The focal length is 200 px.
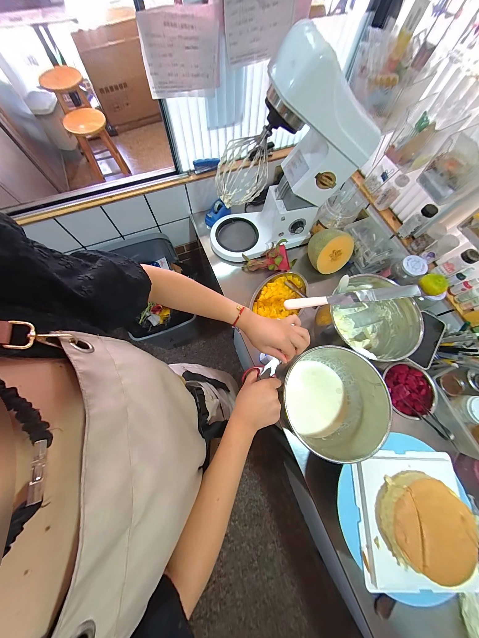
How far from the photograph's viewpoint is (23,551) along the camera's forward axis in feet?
0.397

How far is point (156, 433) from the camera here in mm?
218

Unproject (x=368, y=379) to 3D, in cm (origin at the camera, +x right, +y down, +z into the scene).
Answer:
(30.9, 14.5, 49.0)

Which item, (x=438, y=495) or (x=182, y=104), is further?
(x=182, y=104)

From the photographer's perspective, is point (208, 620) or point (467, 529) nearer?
point (467, 529)

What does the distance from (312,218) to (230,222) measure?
322 mm

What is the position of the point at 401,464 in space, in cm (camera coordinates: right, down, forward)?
(36.6, 32.8, 45.9)

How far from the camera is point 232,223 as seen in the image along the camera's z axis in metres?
0.837

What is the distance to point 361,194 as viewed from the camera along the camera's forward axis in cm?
75.0

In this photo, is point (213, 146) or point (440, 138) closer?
point (440, 138)

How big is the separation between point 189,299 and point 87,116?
1902 millimetres

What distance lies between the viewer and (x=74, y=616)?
11.8 centimetres

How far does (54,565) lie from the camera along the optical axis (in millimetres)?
127

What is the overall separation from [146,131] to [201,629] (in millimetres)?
3711

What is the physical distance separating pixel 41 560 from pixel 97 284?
234 millimetres

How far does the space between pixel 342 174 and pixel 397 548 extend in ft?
2.863

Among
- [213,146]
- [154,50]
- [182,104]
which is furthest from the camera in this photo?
[213,146]

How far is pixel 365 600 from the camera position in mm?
487

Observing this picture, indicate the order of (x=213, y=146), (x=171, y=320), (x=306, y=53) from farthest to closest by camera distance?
(x=171, y=320), (x=213, y=146), (x=306, y=53)

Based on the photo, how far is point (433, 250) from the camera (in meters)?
0.621

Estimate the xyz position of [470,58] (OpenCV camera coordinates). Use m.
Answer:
(1.655, -1.869, 1.458)

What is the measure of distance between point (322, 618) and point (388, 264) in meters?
1.727

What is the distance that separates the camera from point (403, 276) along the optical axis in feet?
2.168
